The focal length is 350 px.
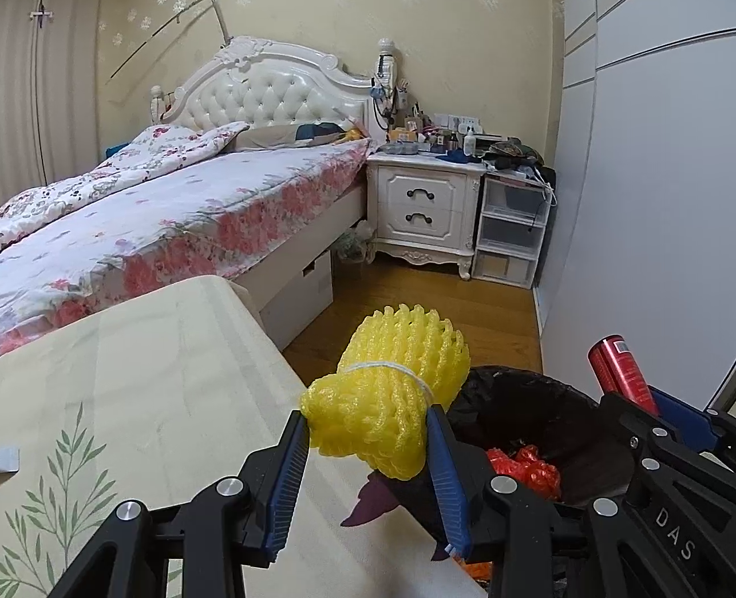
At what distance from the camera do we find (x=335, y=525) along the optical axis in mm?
140

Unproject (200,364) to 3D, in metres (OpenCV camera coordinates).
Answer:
(-0.126, 0.047, 0.238)

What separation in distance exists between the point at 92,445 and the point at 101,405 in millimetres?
38

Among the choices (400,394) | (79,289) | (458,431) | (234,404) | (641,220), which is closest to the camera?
(400,394)

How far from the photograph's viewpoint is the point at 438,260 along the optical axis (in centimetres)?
169.1

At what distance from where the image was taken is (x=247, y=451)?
176 millimetres

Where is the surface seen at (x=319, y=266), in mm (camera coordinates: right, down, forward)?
(-183, -123, 1330)

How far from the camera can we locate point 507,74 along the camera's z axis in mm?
1496

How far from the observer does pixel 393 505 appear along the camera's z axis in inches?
5.95

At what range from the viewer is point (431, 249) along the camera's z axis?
1.669 m

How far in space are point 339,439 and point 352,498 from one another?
0.072 meters

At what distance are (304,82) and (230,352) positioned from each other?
2.015 m

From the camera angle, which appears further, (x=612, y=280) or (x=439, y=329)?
(x=612, y=280)

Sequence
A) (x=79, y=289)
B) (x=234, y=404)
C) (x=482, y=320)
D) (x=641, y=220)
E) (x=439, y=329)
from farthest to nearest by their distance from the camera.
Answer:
(x=482, y=320), (x=641, y=220), (x=79, y=289), (x=234, y=404), (x=439, y=329)

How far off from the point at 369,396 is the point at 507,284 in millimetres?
1713

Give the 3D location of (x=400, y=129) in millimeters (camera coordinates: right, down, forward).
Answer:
(174, -910, 1716)

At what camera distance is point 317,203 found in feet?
3.896

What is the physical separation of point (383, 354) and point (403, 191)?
1.538 metres

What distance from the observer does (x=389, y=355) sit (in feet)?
0.421

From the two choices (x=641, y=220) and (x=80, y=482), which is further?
(x=641, y=220)

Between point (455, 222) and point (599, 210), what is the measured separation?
0.826m

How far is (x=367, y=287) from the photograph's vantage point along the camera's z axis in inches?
63.12

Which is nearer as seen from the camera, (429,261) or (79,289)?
(79,289)
